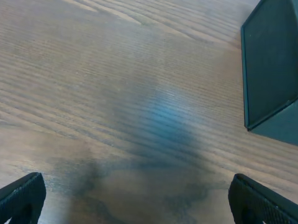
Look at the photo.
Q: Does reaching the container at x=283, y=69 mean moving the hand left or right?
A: right
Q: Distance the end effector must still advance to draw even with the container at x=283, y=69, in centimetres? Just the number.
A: 11.7
